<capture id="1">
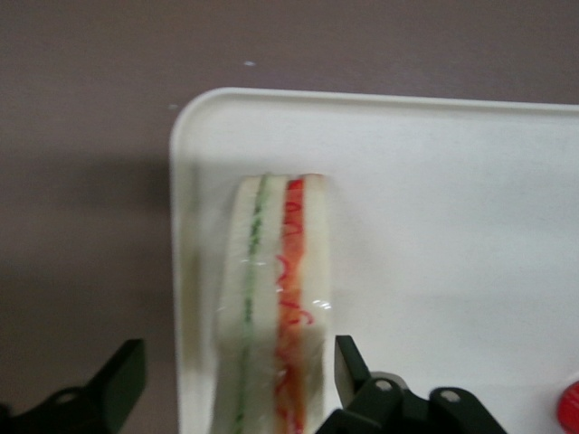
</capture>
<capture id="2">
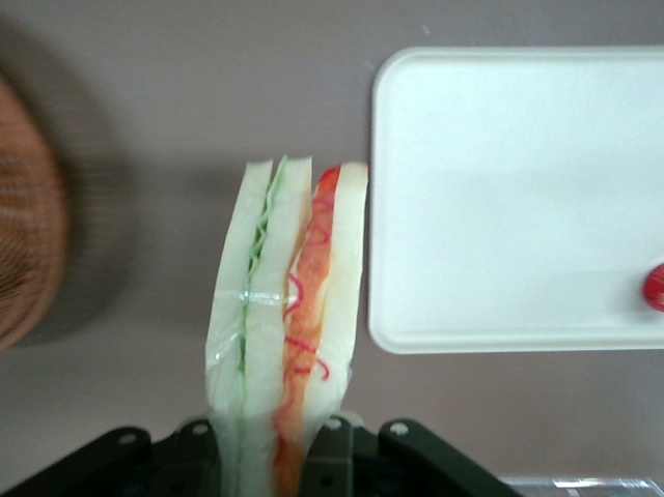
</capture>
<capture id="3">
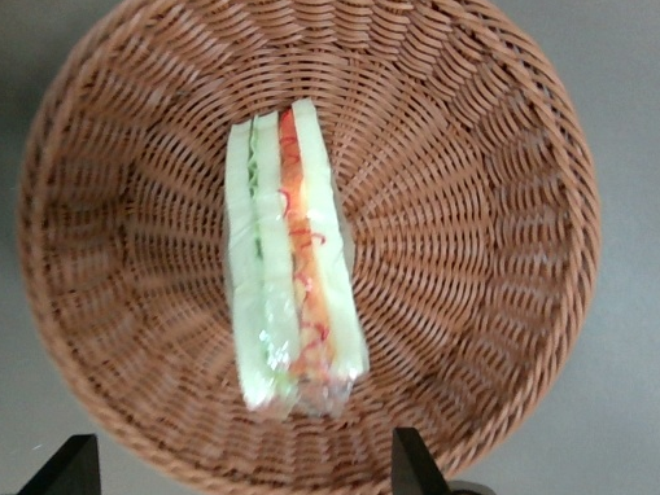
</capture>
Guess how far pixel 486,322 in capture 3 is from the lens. ~29.4 centimeters
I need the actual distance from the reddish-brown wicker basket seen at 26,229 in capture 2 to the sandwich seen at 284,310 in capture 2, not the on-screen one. ~33.5 centimeters
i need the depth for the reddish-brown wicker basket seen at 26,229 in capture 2 ~34.4 centimeters
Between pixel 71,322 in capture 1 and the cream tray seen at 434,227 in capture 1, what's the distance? ~24.5 centimeters
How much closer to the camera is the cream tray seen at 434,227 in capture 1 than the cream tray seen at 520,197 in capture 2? 13.7 centimeters
